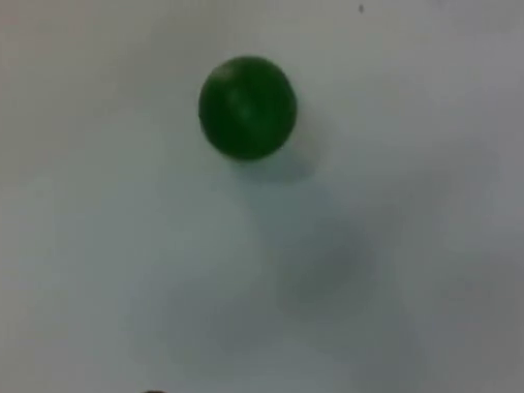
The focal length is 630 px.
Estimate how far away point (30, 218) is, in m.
0.297
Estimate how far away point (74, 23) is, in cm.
31.6
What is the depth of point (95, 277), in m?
0.291
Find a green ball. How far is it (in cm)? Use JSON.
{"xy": [247, 103], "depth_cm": 26.2}
